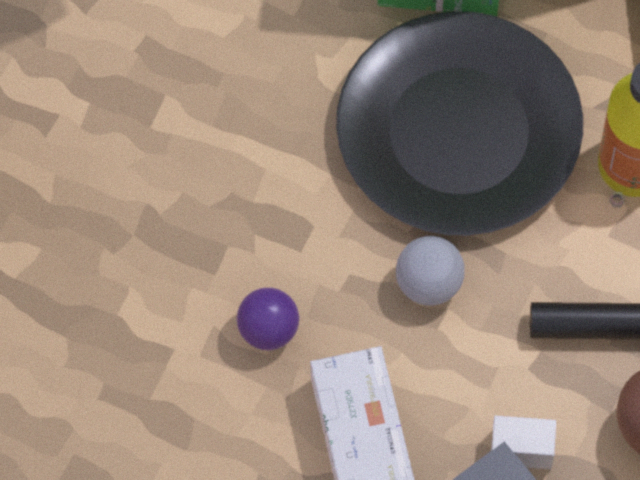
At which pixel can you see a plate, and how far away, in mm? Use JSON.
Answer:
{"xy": [459, 123], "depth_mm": 1887}

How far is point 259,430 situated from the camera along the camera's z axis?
71.10 inches

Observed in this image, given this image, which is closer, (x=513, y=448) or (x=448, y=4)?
(x=513, y=448)

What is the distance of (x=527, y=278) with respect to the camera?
72.64 inches

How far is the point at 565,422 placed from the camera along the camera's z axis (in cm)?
180.5

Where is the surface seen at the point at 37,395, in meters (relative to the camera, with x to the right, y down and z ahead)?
(-0.192, 0.106, 1.818)

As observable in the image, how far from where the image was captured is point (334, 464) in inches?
69.18

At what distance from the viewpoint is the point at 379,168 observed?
186.6 centimetres

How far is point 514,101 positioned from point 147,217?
273 millimetres

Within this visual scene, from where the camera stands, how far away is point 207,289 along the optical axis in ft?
6.056

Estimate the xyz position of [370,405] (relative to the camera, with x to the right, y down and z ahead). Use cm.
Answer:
(3.4, 11.0, 177.2)

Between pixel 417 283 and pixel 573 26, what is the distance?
9.68 inches

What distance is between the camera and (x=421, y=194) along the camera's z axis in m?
1.862

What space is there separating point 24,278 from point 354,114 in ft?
0.846

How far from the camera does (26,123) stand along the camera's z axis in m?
1.897

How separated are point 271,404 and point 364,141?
20.1 centimetres

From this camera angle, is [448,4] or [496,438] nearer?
[496,438]

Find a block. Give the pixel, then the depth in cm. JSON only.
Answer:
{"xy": [527, 439], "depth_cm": 176.7}
